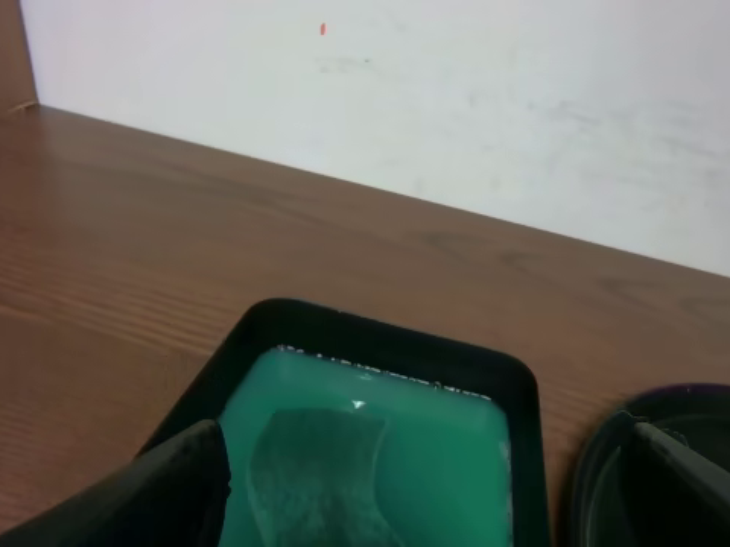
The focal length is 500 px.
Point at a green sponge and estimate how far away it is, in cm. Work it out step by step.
Pixel: (315, 453)
Edge pixels: (247, 477), (373, 477)
Size in the image = 373 - 247 = 126 px
Real size ≈ 6.0 cm
Distance = focal length * real size / size in the image = 500 * 6.0 / 126 = 23.8 cm
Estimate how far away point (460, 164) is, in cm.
58.5
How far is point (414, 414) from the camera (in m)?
0.312
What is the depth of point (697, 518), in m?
0.071
